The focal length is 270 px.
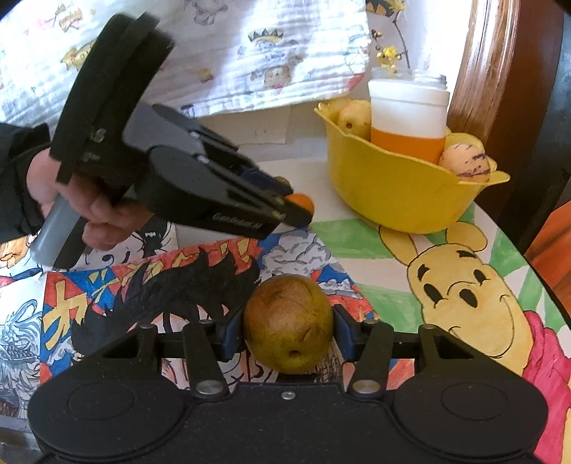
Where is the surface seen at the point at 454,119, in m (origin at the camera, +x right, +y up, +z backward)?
(0.243, 0.186, -0.303)

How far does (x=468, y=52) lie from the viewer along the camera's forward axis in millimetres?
231

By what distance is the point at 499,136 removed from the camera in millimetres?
273

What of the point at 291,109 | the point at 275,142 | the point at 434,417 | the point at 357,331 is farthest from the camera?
the point at 275,142

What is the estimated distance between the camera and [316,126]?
1.136ft

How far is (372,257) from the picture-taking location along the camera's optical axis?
240 millimetres

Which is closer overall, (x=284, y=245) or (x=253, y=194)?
(x=253, y=194)

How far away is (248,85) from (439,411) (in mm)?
307

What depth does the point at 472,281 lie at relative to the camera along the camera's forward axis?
0.753 ft

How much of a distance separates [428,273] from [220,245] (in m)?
0.199

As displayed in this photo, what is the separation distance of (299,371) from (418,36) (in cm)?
43.5

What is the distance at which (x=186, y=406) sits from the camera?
4.8 centimetres

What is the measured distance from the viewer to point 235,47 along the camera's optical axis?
221 millimetres

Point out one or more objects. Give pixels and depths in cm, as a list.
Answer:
- brown-green pear (288, 323): 11.5 cm

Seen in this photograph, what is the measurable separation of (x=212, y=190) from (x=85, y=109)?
0.074 m

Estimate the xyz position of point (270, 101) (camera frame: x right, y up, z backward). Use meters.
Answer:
(-0.020, 0.162, -0.267)

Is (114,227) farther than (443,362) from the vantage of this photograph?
Yes

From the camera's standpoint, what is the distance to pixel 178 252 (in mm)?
223
